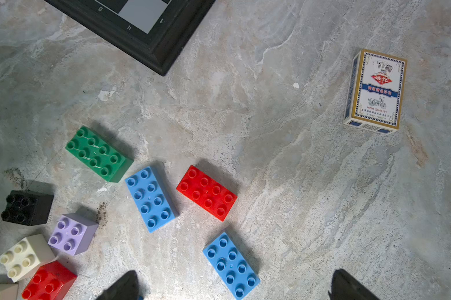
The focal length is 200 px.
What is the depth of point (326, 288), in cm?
22.5
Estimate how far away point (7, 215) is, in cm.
20.7
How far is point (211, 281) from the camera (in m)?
0.223
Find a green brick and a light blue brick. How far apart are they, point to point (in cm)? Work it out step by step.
Green brick: at (86, 146), depth: about 22.0 cm
Light blue brick: at (222, 253), depth: about 20.9 cm
Difference across the image: about 18.8 cm
Depth difference = 22.0 - 20.9 = 1.1 cm
Total distance = sqrt(difference across the image^2 + depth difference^2) = sqrt(18.8^2 + 1.1^2) = 18.8 cm
